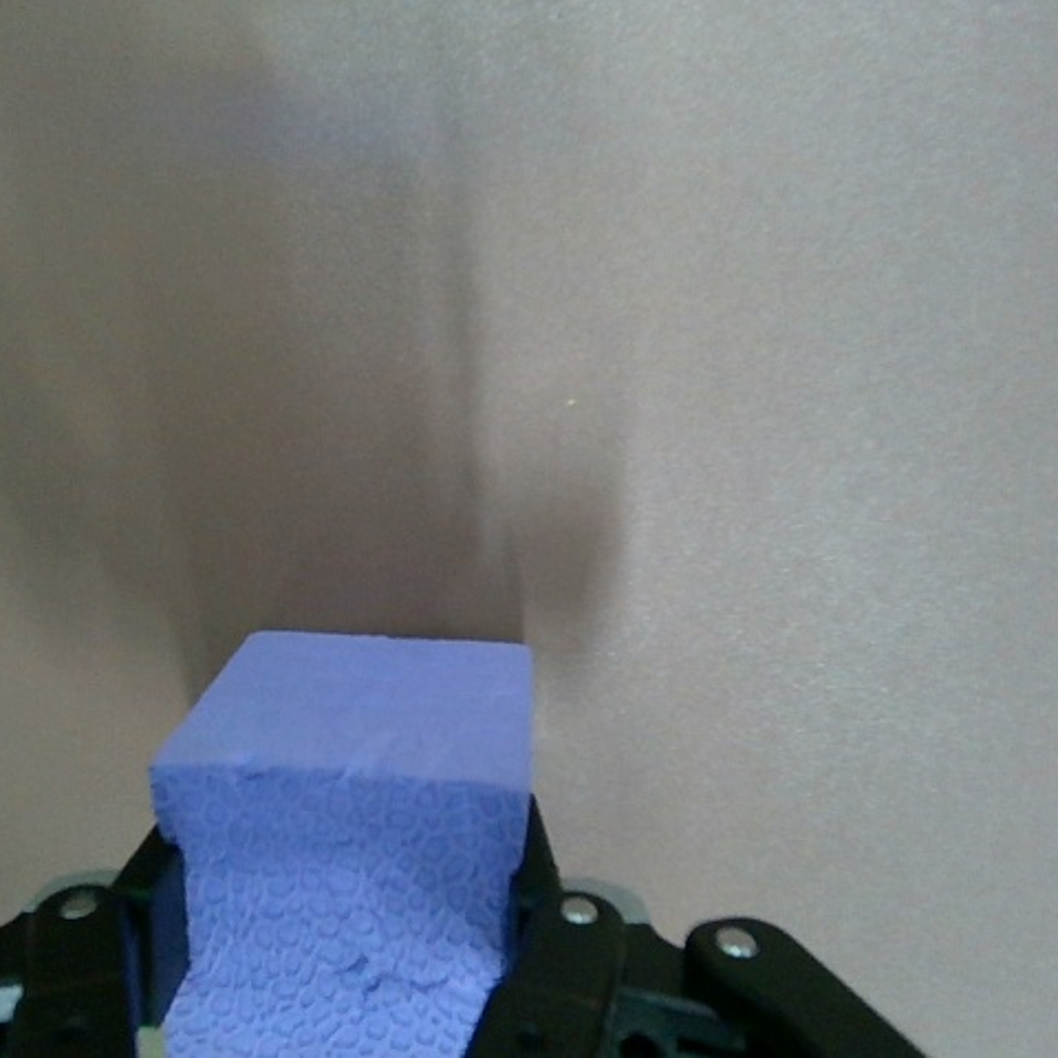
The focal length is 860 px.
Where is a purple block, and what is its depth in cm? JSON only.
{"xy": [342, 787], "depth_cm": 12.3}
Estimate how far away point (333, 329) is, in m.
0.17
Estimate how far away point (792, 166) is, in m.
0.15
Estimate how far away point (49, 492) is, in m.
0.19
